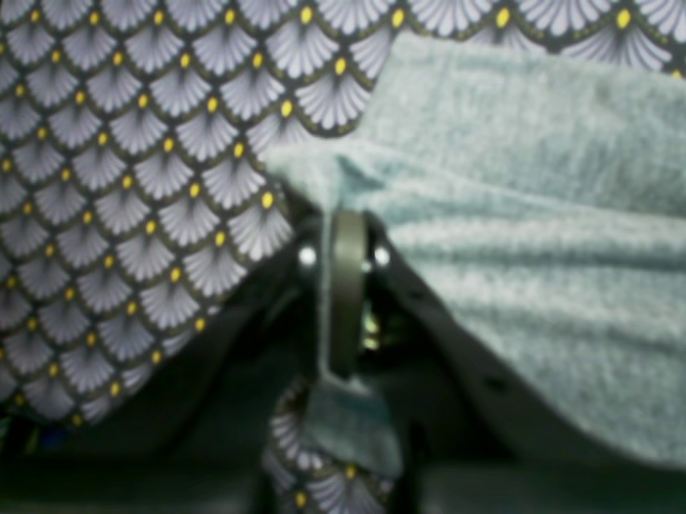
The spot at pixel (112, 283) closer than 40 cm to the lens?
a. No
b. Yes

b.

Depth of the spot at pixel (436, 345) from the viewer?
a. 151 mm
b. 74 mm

b.

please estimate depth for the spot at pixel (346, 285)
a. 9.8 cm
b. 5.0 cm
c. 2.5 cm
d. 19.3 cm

a.

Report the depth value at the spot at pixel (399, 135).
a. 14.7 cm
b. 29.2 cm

a.

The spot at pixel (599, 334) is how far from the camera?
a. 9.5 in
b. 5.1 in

b.

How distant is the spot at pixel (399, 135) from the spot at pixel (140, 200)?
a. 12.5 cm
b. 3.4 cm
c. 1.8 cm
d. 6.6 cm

a.

